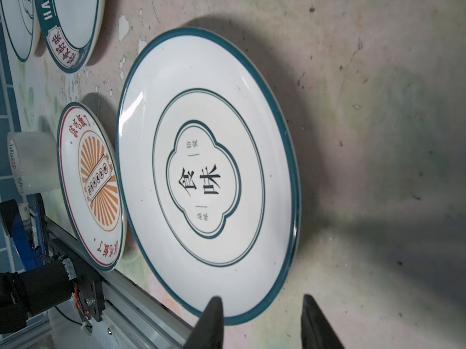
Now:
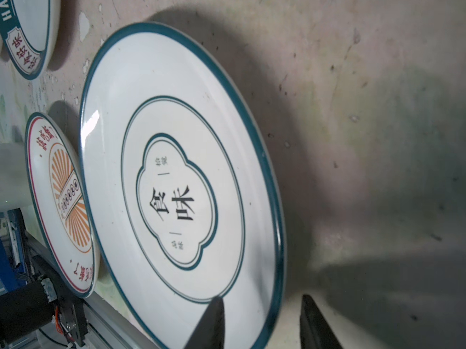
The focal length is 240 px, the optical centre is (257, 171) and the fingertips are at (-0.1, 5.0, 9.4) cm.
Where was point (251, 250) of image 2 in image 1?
[270, 214]
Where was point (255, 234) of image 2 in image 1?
[274, 200]
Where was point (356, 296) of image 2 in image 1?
[354, 249]
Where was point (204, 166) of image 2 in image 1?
[231, 147]
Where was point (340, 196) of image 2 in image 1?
[344, 168]
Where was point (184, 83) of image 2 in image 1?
[218, 77]
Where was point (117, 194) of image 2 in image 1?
[147, 174]
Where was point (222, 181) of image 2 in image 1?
[247, 159]
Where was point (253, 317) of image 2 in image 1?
[270, 268]
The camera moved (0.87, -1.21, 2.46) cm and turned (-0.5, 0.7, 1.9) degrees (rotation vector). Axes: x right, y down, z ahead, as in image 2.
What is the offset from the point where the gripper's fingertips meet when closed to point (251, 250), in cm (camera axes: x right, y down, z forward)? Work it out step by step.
Match in image 1: (270, 214)
Lens distortion: small
With the camera's turn undone = (270, 214) rotated by (0.5, -0.7, -1.9) degrees = (268, 211)
Disparity in y = 211 - 250 = -39 px
Pixels from centre = 211 - 171 = 40 px
Depth = (focal length * move down - pixels from centre * move ahead) / disparity = (240 * (-1.21) - 40 * 2.46) / (-39) = (-290.4 - 98.4) / (-39) = -388.8 / (-39) = 10.0 cm
Right of the camera ~ -0.3 cm
Down from the camera ~ 3.1 cm
Offset = (right, down, depth) - fingertips = (-0.3, 3.1, 10.0) - (-0.1, 5.0, 9.4) = (-0.2, -1.9, 0.6) cm
Would the fingertips close on that exact spot? maybe
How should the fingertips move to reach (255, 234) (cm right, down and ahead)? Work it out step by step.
Match in image 1: (274, 200)
Lens distortion: small
With the camera's turn undone = (274, 200) rotated by (0.5, -0.7, -1.9) degrees = (272, 197)
Disparity in y = 197 - 234 = -37 px
Pixels from centre = 197 - 171 = 26 px
Depth = (focal length * move down - pixels from centre * move ahead) / disparity = (240 * (-1.21) - 26 * 2.46) / (-37) = (-290.4 - 63.96) / (-37) = -354.36 / (-37) = 9.6 cm
Right of the camera = (x - centre x) * depth / focal length = (255 - 257) * 9.6 / 240 = -0.1 cm
Down from the camera = (y - centre y) * depth / focal length = (234 - 171) * 9.6 / 240 = 2.5 cm
Offset = (right, down, depth) - fingertips = (-0.1, 2.5, 9.6) - (-0.1, 5.0, 9.4) = (0.0, -2.5, 0.2) cm
Would the fingertips close on that exact spot? no
